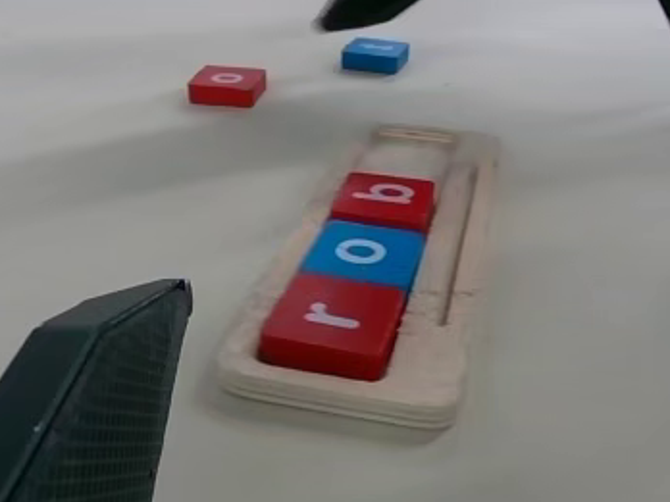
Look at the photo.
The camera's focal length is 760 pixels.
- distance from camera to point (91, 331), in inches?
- Roughly 3.0 inches
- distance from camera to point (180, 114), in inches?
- Roughly 13.3 inches
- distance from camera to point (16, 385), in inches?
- Roughly 2.7 inches
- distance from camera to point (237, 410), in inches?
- Roughly 7.0 inches
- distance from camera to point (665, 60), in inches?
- Roughly 16.6 inches
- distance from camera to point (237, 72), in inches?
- Roughly 14.2 inches
